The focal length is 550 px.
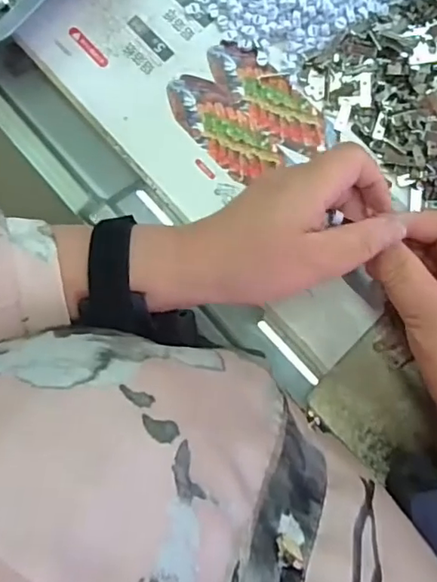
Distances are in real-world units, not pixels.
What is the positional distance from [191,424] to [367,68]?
26.8 centimetres

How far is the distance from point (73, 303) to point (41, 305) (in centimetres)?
1.5

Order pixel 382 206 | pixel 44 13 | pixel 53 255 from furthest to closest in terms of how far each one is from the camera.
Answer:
1. pixel 44 13
2. pixel 382 206
3. pixel 53 255

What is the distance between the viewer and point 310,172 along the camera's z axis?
288mm

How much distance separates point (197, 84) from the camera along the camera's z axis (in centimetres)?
37.3

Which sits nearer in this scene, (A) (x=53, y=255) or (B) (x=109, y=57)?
(A) (x=53, y=255)

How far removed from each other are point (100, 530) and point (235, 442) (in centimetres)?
7.4

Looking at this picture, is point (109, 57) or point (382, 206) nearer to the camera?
point (382, 206)

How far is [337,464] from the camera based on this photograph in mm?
288

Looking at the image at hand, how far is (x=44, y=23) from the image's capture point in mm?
369

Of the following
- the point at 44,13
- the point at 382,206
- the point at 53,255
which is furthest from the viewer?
the point at 44,13

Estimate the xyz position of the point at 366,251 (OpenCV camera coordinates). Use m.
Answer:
(0.078, -0.023, 0.296)

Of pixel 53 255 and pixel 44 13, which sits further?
pixel 44 13

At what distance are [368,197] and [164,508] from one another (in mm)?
194

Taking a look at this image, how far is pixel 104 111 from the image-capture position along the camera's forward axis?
1.212 ft

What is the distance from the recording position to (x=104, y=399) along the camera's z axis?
22.1 cm

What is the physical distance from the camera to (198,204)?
1.220 feet

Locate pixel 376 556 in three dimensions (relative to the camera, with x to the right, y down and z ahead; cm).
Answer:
(6.3, 10.3, 25.6)

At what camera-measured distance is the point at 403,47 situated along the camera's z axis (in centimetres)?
34.8

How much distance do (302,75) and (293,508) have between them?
0.270 metres

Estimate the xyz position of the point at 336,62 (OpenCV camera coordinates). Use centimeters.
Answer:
(8.4, -16.2, 36.7)

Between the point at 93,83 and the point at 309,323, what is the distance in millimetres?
225

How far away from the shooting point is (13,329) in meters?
0.279
